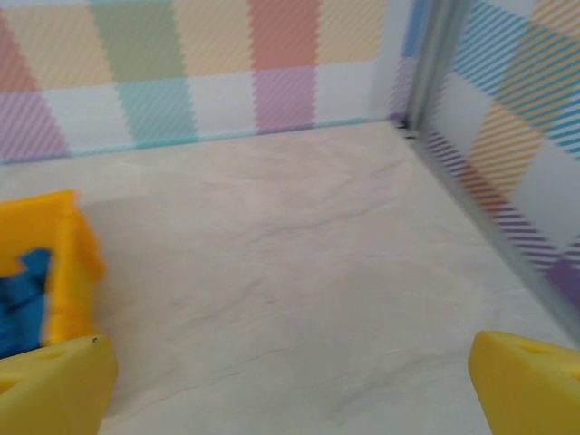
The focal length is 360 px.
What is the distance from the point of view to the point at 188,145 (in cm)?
48.6

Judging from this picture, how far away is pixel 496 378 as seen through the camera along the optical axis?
82 mm

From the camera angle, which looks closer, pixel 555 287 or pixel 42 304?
pixel 42 304

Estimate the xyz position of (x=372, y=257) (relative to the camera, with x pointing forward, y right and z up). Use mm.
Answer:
(348, 85, -38)

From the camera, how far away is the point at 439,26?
18.42 inches

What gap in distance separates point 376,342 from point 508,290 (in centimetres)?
14.0

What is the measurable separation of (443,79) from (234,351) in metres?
0.467

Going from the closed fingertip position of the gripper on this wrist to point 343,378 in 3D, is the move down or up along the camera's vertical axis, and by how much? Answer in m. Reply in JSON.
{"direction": "down", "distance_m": 0.084}

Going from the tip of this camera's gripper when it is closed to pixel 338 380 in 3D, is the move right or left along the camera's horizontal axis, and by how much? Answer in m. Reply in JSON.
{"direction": "right", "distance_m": 0.038}

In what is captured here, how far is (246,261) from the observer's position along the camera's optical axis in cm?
34.2

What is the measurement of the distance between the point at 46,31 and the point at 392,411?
19.84 inches

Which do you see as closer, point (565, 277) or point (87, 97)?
point (565, 277)

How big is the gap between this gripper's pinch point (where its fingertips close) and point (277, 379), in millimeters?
190

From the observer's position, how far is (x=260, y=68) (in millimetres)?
472

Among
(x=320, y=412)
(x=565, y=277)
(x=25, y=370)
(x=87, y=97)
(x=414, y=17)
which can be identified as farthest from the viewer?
(x=414, y=17)

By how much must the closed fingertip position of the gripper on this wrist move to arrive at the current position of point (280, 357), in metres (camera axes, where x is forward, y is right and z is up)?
(0.182, -0.006, -0.072)

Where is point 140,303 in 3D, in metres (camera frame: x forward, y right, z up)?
(0.307, -0.126, -0.073)

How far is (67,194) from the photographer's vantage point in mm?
294

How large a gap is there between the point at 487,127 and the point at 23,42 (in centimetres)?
55.7

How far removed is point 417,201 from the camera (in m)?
0.409

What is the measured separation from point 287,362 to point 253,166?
25.6 centimetres

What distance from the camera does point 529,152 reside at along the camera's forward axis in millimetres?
393

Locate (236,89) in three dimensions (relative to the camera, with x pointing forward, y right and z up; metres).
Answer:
(0.483, -0.066, 0.176)

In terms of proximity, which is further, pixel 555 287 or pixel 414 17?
pixel 414 17

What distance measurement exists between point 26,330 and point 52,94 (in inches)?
12.34

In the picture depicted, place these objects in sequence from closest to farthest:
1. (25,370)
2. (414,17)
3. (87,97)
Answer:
(25,370)
(87,97)
(414,17)

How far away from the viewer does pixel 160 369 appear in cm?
26.7
